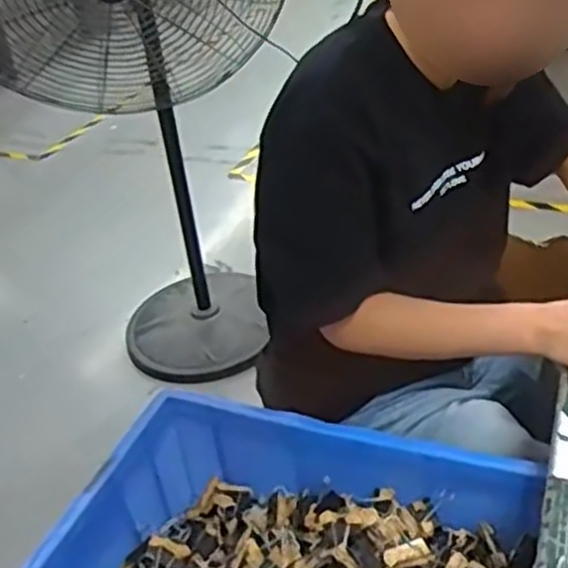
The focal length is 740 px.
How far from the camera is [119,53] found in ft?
5.09

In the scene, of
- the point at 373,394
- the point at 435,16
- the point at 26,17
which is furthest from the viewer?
the point at 26,17

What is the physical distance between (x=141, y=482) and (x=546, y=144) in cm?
63.8

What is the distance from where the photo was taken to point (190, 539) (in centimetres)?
80.3

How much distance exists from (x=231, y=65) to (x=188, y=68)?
110 millimetres

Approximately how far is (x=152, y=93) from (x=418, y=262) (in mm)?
1042

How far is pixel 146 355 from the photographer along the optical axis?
6.726ft

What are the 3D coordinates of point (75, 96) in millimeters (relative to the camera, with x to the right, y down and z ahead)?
(-450, -408, 1621)

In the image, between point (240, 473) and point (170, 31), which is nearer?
point (240, 473)

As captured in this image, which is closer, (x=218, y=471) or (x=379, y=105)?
(x=379, y=105)

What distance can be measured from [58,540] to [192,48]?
1201mm

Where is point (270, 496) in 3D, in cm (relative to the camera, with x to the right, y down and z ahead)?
(-1.2, 22.8, 83.9)

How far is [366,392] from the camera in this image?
978mm

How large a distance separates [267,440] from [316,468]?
0.202 ft

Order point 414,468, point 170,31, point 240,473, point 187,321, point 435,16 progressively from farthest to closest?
point 187,321 → point 170,31 → point 240,473 → point 414,468 → point 435,16

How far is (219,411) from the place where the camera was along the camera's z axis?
0.85 metres

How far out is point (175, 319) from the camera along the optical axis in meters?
2.11

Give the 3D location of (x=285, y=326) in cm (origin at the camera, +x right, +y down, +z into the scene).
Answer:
(0.3, 5.2, 95.5)

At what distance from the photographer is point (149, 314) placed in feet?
7.08

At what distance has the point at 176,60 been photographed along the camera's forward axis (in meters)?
1.65

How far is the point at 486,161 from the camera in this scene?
908mm

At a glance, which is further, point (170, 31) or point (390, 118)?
point (170, 31)

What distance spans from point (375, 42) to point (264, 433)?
435 millimetres
